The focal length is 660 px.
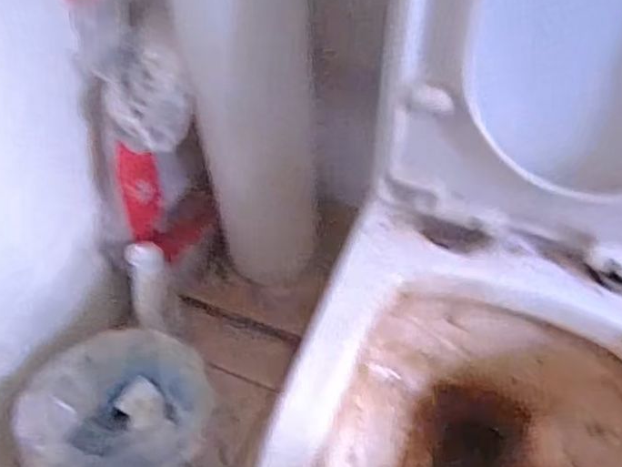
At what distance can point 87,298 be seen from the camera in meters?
0.92

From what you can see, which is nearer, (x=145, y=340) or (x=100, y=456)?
(x=100, y=456)

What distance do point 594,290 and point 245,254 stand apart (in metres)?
0.58

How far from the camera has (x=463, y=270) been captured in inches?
26.61

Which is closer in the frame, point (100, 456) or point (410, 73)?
point (410, 73)

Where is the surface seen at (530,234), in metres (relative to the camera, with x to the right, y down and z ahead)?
(0.209, 0.002, 0.629)

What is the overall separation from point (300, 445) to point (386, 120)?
299mm

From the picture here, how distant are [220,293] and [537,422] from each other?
56.2 centimetres

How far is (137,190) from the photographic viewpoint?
3.075ft

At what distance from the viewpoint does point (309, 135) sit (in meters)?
0.92

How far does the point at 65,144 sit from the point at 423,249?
1.590 ft

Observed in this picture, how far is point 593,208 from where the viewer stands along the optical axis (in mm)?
584

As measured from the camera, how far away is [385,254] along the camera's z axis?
25.48 inches

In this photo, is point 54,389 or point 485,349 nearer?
point 485,349

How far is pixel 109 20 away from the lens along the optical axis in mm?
817

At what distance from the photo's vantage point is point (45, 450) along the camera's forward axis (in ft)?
2.50

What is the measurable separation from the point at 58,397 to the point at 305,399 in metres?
0.41

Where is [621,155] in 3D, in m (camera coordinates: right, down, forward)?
(0.256, -0.063, 0.549)

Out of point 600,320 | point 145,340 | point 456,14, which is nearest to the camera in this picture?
point 456,14

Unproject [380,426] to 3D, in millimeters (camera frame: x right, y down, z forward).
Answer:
(75, 210, 696)

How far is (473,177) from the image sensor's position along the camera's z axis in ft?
2.02

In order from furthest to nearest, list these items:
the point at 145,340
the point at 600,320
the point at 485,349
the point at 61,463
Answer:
the point at 145,340 > the point at 61,463 > the point at 485,349 > the point at 600,320

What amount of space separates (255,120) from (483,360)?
42.2 cm
